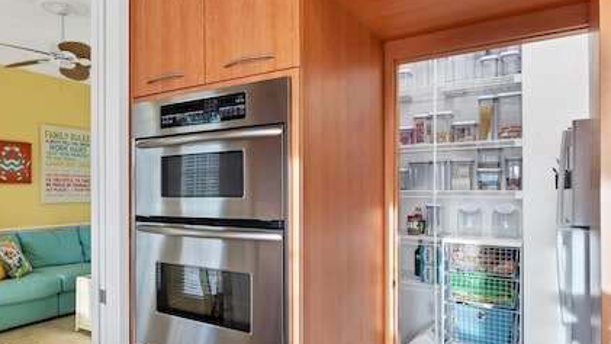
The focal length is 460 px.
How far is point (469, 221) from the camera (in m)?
3.16
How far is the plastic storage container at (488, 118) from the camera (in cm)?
301.6
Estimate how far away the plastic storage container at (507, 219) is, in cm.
302.7
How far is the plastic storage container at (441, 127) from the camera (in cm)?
319.0
